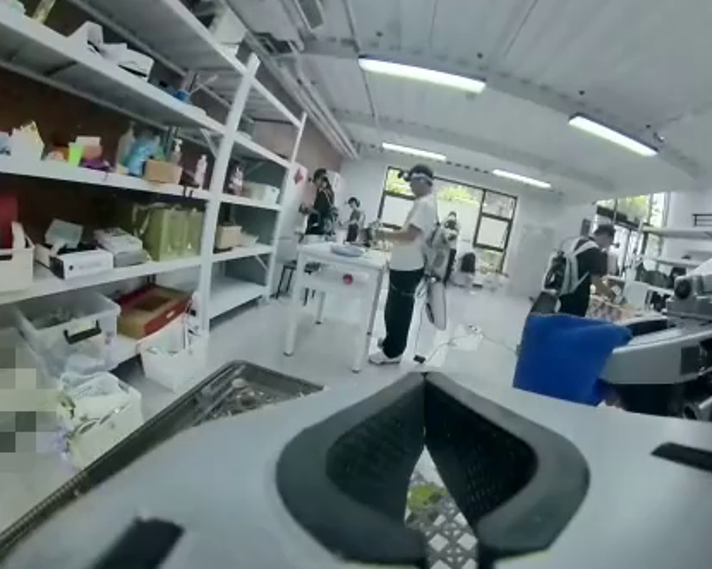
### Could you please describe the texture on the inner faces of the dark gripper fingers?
The inner faces have a fine, dotted, mesh-like texture.

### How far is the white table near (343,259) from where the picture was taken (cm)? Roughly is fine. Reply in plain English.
From the lens, the white table near (343,259) is about 169 cm away.

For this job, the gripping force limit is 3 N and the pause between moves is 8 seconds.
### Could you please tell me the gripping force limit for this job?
3 N

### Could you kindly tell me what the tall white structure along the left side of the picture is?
It is a shelving unit filled with boxes and assorted items.

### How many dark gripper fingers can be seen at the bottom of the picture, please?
There are two dark gripper fingers.

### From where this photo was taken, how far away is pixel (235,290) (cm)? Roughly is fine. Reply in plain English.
The camera sees pixel (235,290) at a depth of 248 cm.

